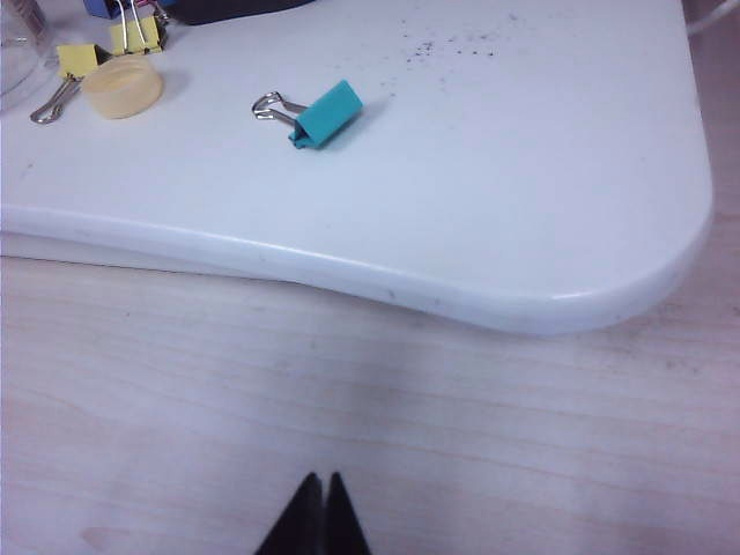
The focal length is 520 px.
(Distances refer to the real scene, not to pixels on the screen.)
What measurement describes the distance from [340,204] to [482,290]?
2.30 inches

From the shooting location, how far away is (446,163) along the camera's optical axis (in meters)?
0.18

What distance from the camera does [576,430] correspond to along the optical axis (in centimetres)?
17.3

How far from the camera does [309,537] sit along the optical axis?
7.9cm

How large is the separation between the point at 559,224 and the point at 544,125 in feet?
0.15

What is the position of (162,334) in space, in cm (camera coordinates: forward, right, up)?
(23.2, -9.4, -2.6)

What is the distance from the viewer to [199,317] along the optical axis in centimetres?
23.4

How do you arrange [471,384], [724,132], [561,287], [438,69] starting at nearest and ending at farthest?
1. [561,287]
2. [471,384]
3. [438,69]
4. [724,132]

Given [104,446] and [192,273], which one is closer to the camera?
[104,446]

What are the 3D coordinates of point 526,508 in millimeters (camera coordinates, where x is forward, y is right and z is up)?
(162, 46, -71)

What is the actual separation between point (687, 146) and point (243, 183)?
0.479 feet

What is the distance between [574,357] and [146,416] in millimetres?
164

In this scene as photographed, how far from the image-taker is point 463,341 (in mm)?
201

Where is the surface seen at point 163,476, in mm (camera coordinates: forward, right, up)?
(190, -77, -73)

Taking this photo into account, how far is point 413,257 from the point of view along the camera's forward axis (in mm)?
154

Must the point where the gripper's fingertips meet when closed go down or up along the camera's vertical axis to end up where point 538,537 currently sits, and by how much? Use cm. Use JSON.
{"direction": "down", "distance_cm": 4.0}

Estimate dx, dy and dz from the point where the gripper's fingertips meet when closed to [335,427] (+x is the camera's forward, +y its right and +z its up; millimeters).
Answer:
(93, -6, -17)

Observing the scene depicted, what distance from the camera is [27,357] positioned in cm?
23.8

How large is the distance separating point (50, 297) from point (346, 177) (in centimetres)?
17.5

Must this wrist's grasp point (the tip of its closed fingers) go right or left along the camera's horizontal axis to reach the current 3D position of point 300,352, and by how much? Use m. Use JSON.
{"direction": "left", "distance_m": 0.022}

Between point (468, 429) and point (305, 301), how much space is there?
0.291 feet

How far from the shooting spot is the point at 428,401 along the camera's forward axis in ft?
0.62

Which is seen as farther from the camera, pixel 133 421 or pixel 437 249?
pixel 133 421

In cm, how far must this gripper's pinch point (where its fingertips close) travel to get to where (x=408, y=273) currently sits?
7.0

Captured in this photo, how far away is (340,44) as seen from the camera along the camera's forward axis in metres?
0.24

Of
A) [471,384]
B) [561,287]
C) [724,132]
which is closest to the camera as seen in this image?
[561,287]
